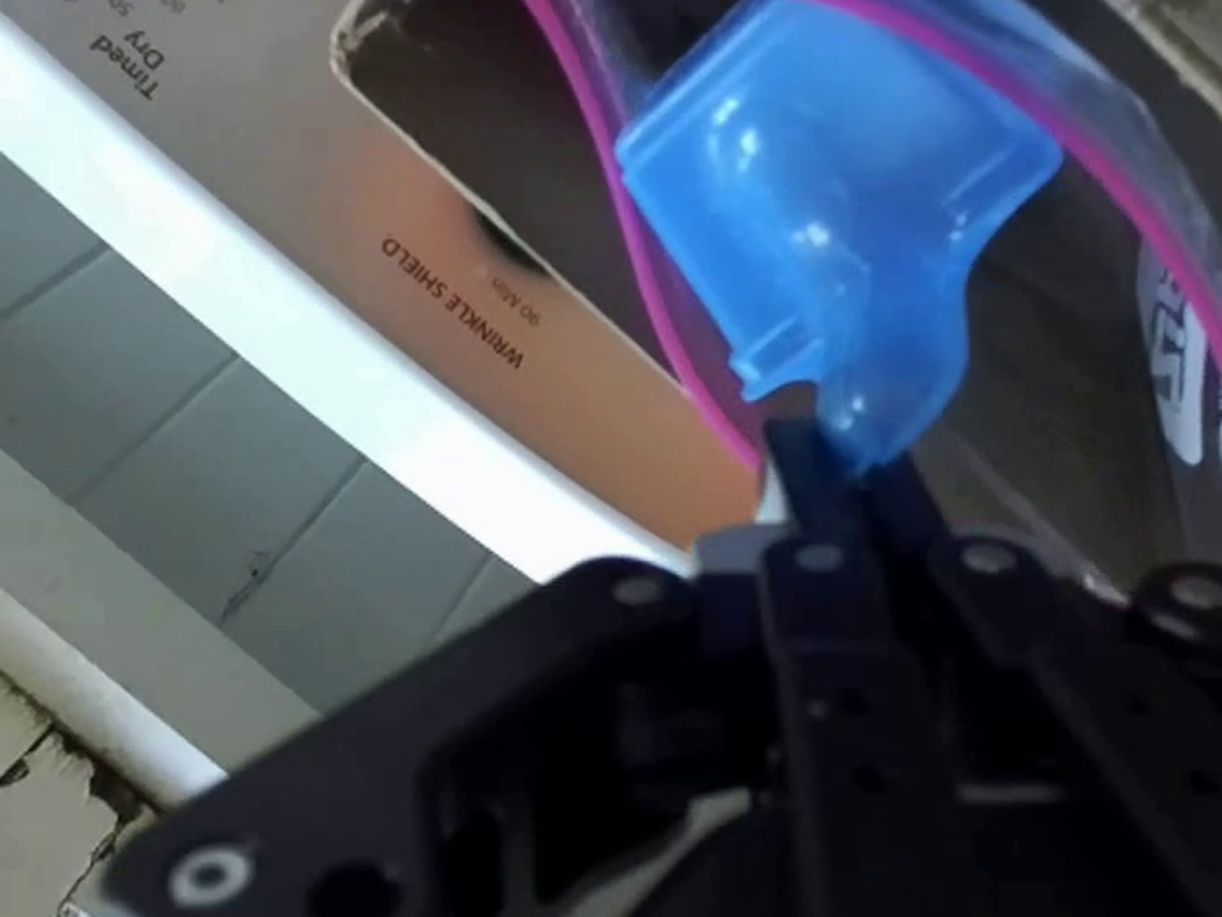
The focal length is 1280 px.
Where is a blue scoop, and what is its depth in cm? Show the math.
Position in the image: (831, 154)
Opposite edges: (645, 111), (964, 298)
Size in pixels = sqrt((964 - 645)**2 + (298 - 111)**2) = 370 px
Physical size ~ 4.6 cm
Depth = focal length * physical size / size in pixels = 1280 * 4.6 / 370 = 15.9 cm
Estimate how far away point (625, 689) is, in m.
0.113
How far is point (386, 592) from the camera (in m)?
0.635
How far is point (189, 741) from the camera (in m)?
0.482
